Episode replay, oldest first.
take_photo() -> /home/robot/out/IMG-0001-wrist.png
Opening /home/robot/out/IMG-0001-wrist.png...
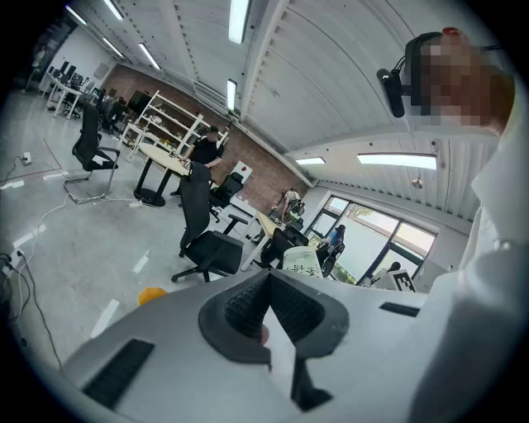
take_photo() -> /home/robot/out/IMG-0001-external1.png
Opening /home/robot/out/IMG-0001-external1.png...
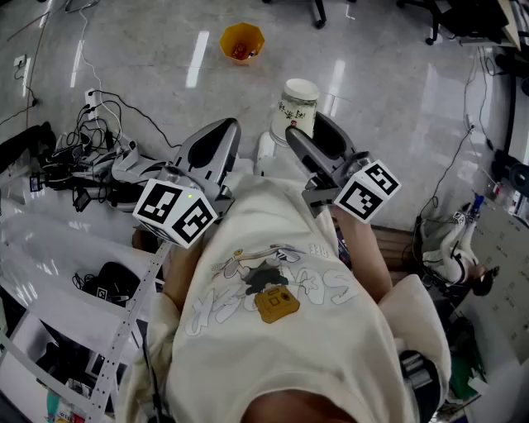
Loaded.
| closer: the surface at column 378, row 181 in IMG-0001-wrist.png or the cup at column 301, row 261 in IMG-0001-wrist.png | The cup at column 301, row 261 in IMG-0001-wrist.png |
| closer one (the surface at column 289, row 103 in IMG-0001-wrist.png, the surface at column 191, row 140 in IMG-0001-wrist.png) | The surface at column 289, row 103 in IMG-0001-wrist.png |
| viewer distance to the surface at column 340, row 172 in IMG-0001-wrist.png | 338 centimetres |
